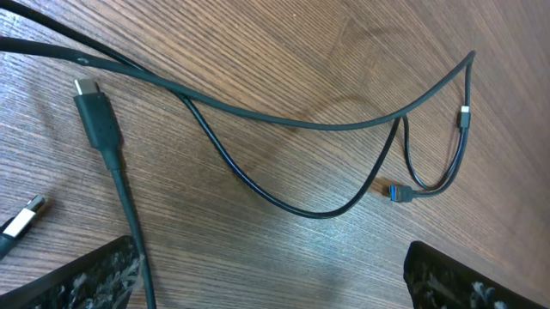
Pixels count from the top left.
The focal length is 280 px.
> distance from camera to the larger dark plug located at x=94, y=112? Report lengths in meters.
0.121 m
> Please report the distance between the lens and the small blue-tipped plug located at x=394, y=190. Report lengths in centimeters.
23.0 cm
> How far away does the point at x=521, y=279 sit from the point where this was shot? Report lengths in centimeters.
40.1 cm
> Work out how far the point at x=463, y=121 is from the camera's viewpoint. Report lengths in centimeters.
27.6 cm
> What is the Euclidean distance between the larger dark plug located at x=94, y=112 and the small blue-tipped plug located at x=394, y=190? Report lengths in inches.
8.4 in
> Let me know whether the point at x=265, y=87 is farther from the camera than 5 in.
yes
